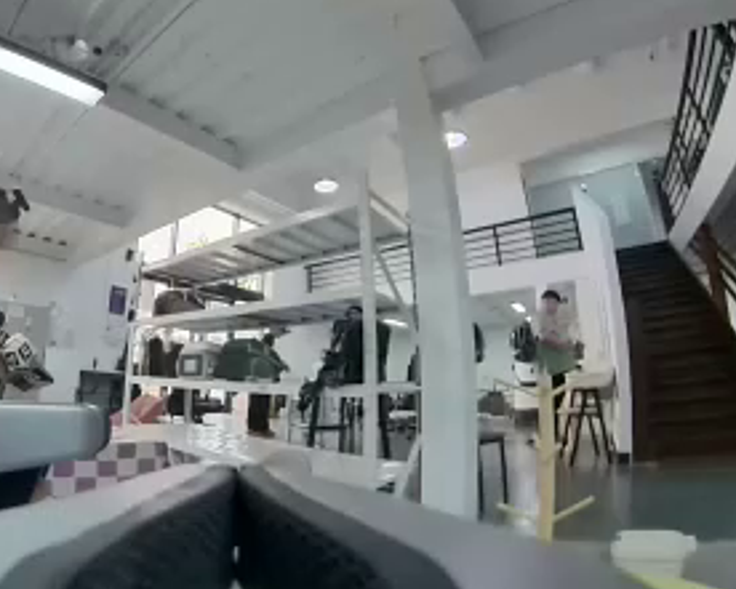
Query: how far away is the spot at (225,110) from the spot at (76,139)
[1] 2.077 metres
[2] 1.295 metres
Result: [2] 1.295 metres
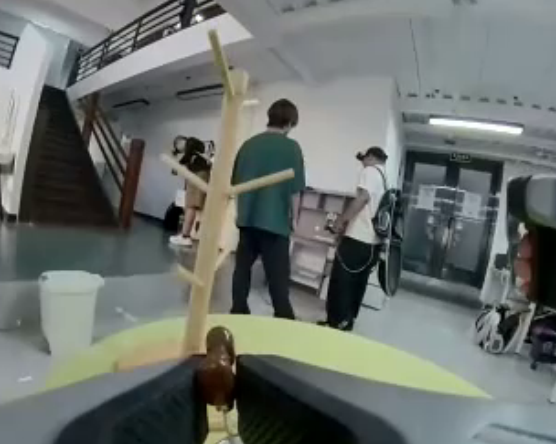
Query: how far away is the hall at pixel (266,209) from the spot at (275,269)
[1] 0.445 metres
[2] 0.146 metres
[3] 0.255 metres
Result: [1] 0.445 metres
